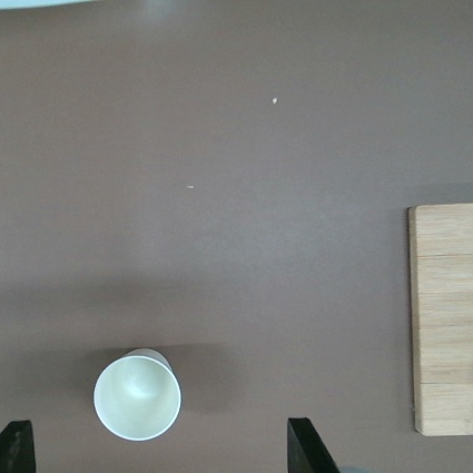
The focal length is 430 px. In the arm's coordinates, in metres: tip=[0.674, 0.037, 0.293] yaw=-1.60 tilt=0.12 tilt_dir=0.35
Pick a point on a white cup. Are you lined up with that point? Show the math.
White cup: pixel (137, 392)
Where the gripper would land: (188, 323)
Error right in the image: about -0.055 m
Error up in the image: about -0.073 m
Image right, in the arm's axes = (cos(yaw), sin(yaw)) = (cos(-1.60), sin(-1.60)) = (-0.029, -1.000)
Image up, in the arm's axes = (-sin(yaw), cos(yaw)) = (1.000, -0.029)
Move = error right * image right + error up * image up = -0.055 * (-0.029, -1.000) + (-0.073) * (1.000, -0.029) = (-0.071, 0.057) m
Target = tip + move = (0.674, 0.037) + (-0.071, 0.057) = (0.603, 0.094) m
Length of the move = sqrt((-0.071)^2 + 0.057^2) = 0.091 m
Lined up (within 0.02 m)? 0.091 >= 0.02, so no
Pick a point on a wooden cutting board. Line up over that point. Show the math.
Wooden cutting board: pixel (454, 236)
Where the gripper would land: (188, 323)
Error right in the image: about 0.273 m
Error up in the image: about 0.088 m
Image right, in the arm's axes = (cos(yaw), sin(yaw)) = (cos(-1.60), sin(-1.60)) = (-0.029, -1.000)
Image up, in the arm's axes = (-sin(yaw), cos(yaw)) = (1.000, -0.029)
Move = error right * image right + error up * image up = 0.273 * (-0.029, -1.000) + 0.088 * (1.000, -0.029) = (0.080, -0.276) m
Target = tip + move = (0.674, 0.037) + (0.080, -0.276) = (0.754, -0.239) m
Length of the move = sqrt(0.080^2 + (-0.276)^2) = 0.287 m
Lined up before moving (within 0.02 m)? 0.287 >= 0.02, so no
